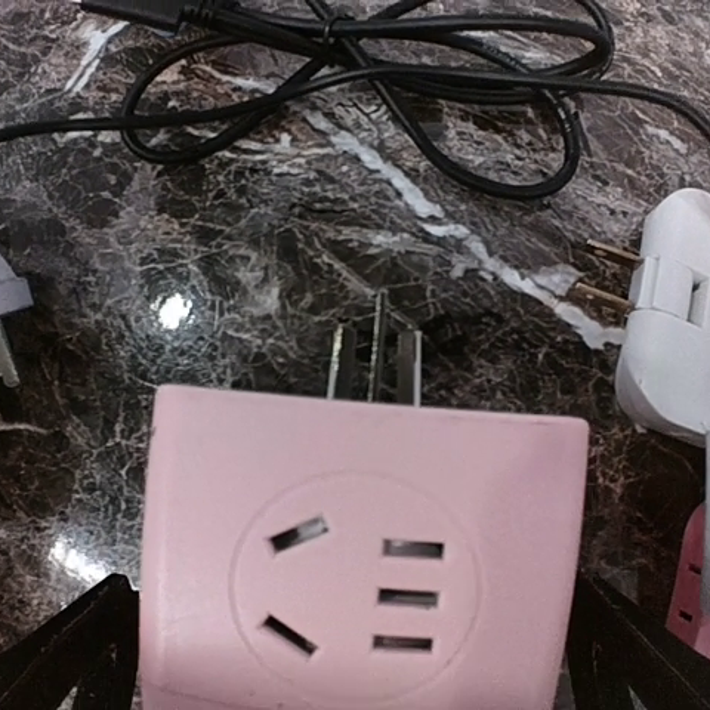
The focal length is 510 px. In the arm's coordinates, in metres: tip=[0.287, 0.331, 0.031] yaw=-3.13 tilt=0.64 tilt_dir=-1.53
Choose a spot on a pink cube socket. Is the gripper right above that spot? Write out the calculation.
Pink cube socket: pixel (367, 546)
Where the gripper would land: (356, 613)
Gap right in the picture ≈ 0.003 m
Gap up in the picture ≈ 0.022 m
Picture right, in the arm's axes = (cos(yaw), sin(yaw)) = (cos(-3.13), sin(-3.13)) = (-1.000, -0.012)
Picture up, in the arm's axes = (-sin(yaw), cos(yaw)) = (0.012, -1.000)
Move = gap right × picture right + gap up × picture up = 0.003 × (-1.000, -0.012) + 0.022 × (0.012, -1.000) = (-0.003, -0.022) m
New position = tip + move = (0.287, 0.331) + (-0.003, -0.022) = (0.284, 0.309) m
Length of the move = √((-0.003)² + (-0.022)²) = 0.022 m
Lined up (within 0.02 m)? 0.022 ≥ 0.02, so no
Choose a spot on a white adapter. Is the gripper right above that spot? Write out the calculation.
White adapter: pixel (703, 335)
Where the gripper would land: (356, 613)
Gap right in the picture ≈ 0.086 m
Gap up in the picture ≈ 0.057 m
Picture right, in the arm's axes = (cos(yaw), sin(yaw)) = (cos(-3.13), sin(-3.13)) = (-1.000, -0.012)
Picture up, in the arm's axes = (-sin(yaw), cos(yaw)) = (0.012, -1.000)
Move = gap right × picture right + gap up × picture up = 0.086 × (-1.000, -0.012) + 0.057 × (0.012, -1.000) = (-0.085, -0.058) m
New position = tip + move = (0.287, 0.331) + (-0.085, -0.058) = (0.202, 0.273) m
Length of the move = √((-0.085)² + (-0.058)²) = 0.103 m
Lined up (within 0.02 m)? 0.103 ≥ 0.02, so no
